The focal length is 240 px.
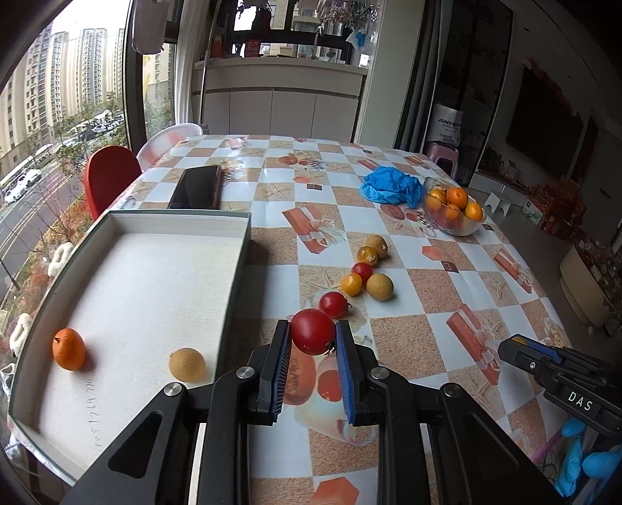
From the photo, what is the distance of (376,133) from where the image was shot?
4.614ft

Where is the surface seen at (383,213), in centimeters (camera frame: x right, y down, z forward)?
(11.0, -8.1, 36.0)

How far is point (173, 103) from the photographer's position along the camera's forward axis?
1188 mm

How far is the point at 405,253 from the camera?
0.972 feet

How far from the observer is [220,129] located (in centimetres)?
138.9

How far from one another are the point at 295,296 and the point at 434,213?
26.4cm

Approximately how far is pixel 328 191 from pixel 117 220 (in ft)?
1.088

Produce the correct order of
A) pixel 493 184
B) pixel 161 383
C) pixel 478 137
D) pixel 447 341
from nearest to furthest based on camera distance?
pixel 161 383 < pixel 447 341 < pixel 478 137 < pixel 493 184

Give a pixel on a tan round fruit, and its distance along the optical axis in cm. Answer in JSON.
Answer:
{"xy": [187, 363], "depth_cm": 13.6}

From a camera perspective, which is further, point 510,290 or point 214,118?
point 214,118

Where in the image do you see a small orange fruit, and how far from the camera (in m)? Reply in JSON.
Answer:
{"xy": [351, 284], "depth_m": 0.227}

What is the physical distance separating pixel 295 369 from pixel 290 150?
505 mm

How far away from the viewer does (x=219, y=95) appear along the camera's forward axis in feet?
3.968

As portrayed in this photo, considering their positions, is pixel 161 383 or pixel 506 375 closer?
pixel 161 383

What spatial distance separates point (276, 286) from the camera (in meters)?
0.232

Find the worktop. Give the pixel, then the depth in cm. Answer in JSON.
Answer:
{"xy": [428, 295], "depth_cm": 24.7}

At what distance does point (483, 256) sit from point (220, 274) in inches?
15.24

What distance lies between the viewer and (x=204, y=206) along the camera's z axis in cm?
30.5

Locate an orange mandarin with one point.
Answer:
(69,348)

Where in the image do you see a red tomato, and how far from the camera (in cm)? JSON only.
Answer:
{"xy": [312, 330], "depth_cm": 11.2}

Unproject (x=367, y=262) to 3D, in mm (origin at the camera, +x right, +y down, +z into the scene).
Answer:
(58, -3, 256)

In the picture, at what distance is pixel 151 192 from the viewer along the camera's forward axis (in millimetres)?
330
